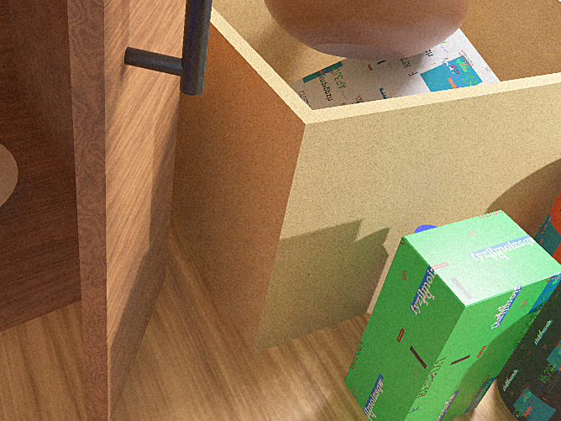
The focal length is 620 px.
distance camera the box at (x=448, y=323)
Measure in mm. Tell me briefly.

The box at (x=448, y=323) sits about 368 mm away.

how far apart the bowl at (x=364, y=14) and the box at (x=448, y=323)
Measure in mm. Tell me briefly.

Around 267 mm, point to point.

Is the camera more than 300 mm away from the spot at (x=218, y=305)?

Yep.

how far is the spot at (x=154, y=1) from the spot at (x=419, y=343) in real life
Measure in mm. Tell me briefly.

Just about 258 mm.

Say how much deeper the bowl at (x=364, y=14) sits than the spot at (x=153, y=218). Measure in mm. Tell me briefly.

by 78 mm

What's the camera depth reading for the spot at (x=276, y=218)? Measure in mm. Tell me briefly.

It's roughly 414 mm from the lens.

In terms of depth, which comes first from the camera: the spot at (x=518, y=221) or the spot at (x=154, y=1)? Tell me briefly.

The spot at (x=154, y=1), I think.

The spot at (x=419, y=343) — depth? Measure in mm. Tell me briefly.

396 mm or so.

